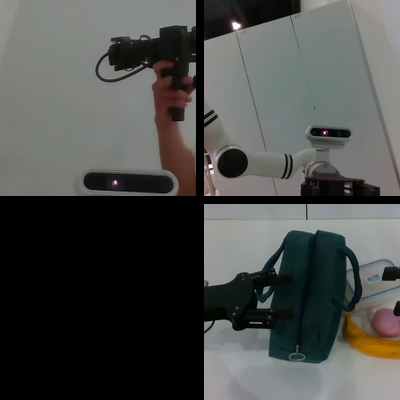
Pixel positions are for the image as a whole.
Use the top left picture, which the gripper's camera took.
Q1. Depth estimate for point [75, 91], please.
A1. Approximately 1.61 m.

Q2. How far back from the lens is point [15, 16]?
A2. Approximately 1.64 m.

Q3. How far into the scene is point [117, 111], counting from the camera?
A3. Approximately 1.60 m.

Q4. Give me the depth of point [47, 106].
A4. Approximately 1.59 m.

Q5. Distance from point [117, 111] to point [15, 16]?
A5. Approximately 0.42 m.

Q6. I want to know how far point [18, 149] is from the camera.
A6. Approximately 1.55 m.

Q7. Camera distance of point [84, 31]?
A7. Approximately 1.65 m.

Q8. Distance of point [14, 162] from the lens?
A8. Approximately 1.54 m.

